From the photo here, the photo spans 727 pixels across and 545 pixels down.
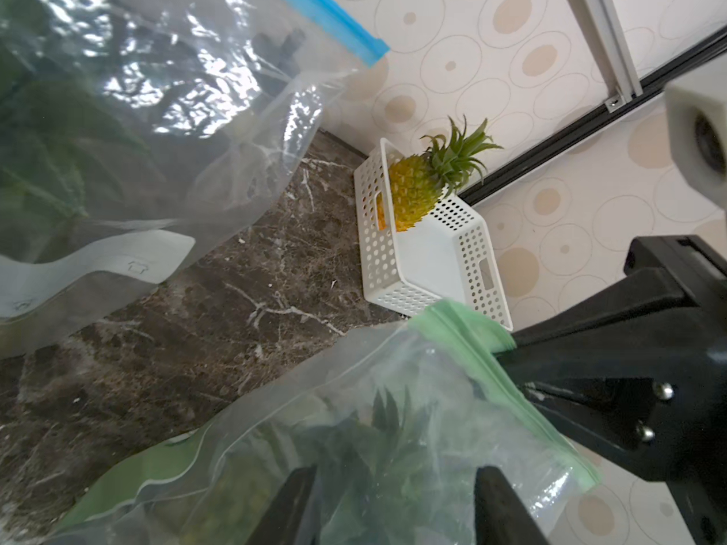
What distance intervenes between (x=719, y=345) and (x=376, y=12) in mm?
578

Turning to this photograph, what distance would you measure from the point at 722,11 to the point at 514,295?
22.81 inches

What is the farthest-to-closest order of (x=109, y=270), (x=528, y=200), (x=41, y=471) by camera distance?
(x=528, y=200)
(x=41, y=471)
(x=109, y=270)

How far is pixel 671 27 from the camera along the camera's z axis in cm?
61.1

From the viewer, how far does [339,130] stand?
0.727 meters

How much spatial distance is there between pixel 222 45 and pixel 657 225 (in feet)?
2.582

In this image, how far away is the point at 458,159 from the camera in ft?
1.834

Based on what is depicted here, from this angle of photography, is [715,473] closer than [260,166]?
Yes

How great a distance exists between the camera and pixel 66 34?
0.114 m

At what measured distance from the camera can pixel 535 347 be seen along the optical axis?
14.2cm

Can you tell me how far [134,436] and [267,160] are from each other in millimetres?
248

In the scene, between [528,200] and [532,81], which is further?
[528,200]

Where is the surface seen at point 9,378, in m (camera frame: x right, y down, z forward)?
(-0.235, 0.066, 0.278)

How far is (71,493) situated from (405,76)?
25.12 inches

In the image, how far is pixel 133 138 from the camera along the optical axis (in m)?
0.143

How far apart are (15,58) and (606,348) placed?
7.69 inches

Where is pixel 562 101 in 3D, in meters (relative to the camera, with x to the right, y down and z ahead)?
(0.393, -0.316, 0.728)

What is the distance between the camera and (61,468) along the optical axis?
0.913 ft

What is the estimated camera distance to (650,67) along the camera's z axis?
0.676m

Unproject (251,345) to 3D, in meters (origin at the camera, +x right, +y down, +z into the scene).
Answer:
(-0.114, 0.071, 0.414)

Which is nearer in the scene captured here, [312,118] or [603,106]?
[312,118]

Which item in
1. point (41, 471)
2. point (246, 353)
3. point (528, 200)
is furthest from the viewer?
point (528, 200)

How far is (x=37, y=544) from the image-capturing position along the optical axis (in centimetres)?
25.7
